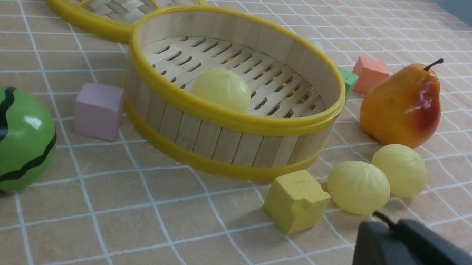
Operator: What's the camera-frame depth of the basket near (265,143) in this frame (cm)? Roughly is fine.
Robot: 41
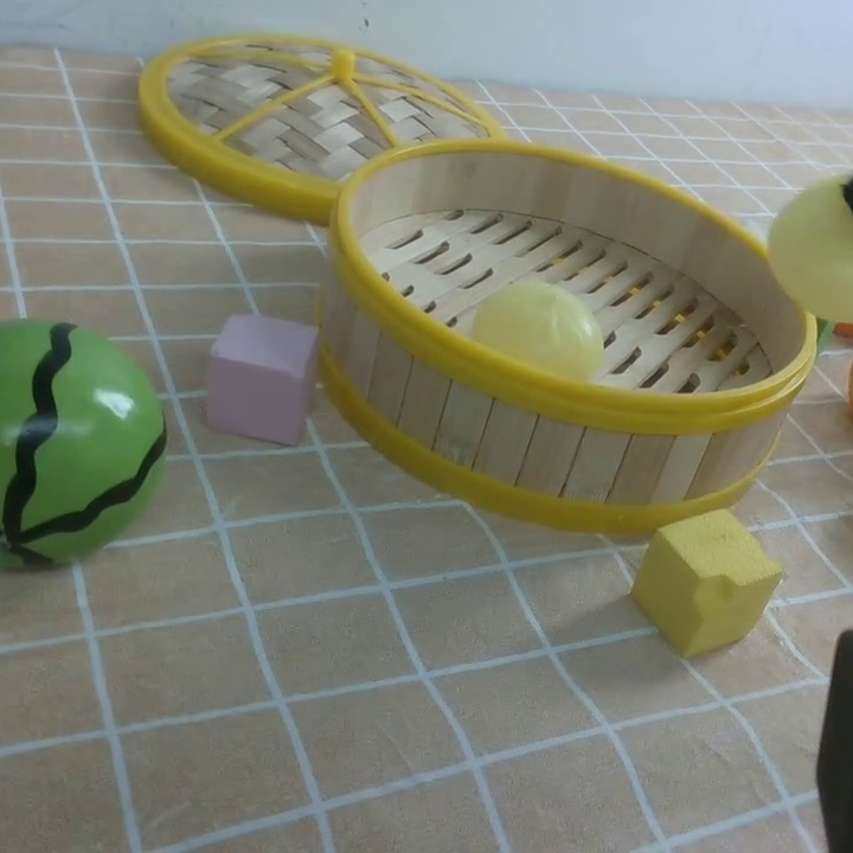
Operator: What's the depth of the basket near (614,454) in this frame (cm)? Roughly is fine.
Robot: 41
